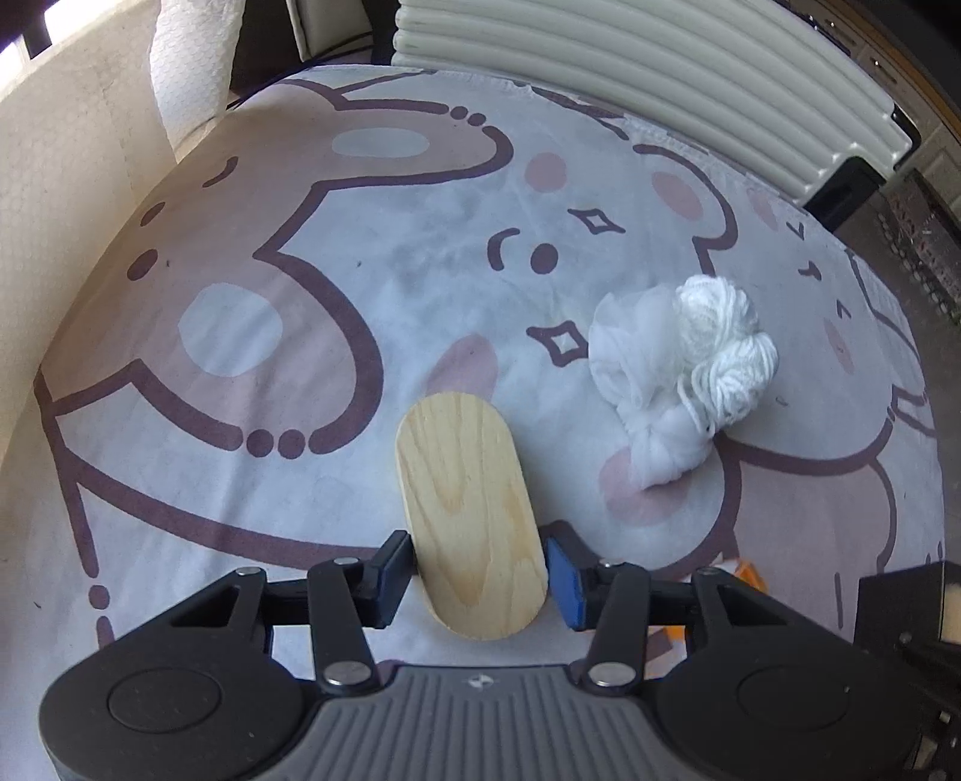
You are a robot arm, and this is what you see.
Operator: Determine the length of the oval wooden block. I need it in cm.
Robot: 8.7
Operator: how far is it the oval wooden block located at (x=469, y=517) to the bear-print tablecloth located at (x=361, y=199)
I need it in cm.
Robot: 19.6
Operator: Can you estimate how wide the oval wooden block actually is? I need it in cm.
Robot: 4.1
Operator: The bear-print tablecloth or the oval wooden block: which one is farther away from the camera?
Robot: bear-print tablecloth
